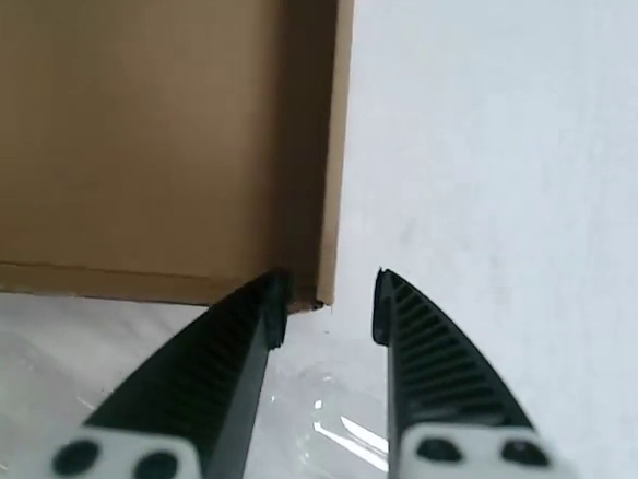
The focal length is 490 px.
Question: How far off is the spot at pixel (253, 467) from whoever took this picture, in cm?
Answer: Roughly 19.9 centimeters from the viewpoint.

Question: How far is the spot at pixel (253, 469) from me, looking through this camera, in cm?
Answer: 19.9 centimeters from the camera.

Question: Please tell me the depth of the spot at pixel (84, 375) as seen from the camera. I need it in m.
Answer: Somewhere near 0.205 meters.

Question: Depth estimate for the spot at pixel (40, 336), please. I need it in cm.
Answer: Roughly 20.6 centimeters.

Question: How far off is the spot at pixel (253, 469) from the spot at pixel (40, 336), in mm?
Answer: I'd say 103 millimeters.

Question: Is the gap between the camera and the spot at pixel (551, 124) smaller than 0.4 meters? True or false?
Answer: true

